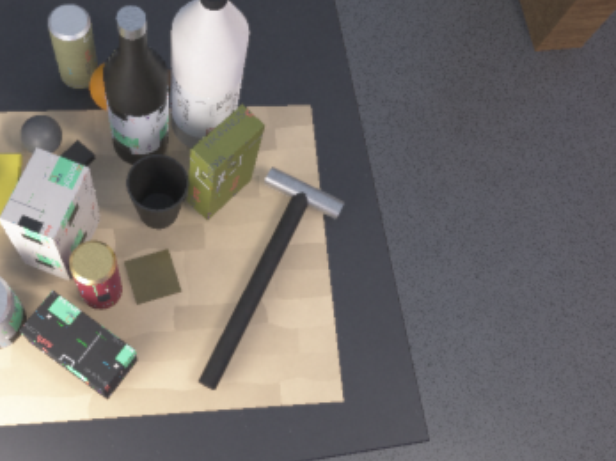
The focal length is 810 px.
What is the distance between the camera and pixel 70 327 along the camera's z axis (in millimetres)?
938

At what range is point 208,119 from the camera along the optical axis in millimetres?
1031

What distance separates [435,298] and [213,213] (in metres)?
0.921

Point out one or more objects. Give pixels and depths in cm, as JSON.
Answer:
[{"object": "hammer", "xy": [267, 266], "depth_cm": 105.5}, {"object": "bottle", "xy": [135, 91], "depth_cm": 91.2}, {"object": "box", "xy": [224, 162], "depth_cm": 93.2}]

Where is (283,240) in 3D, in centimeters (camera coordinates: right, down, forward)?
(-3.3, 1.3, 107.1)

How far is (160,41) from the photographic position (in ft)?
3.819

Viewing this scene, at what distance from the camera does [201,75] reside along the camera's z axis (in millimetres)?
925

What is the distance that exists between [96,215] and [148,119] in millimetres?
152

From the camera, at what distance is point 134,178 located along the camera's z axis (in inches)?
39.60

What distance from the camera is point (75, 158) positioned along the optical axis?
3.505ft

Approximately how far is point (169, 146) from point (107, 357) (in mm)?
323

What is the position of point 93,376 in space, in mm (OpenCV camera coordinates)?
(-249, 169, 924)

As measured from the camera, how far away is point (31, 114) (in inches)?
43.14

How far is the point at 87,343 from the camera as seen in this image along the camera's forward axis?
935 millimetres
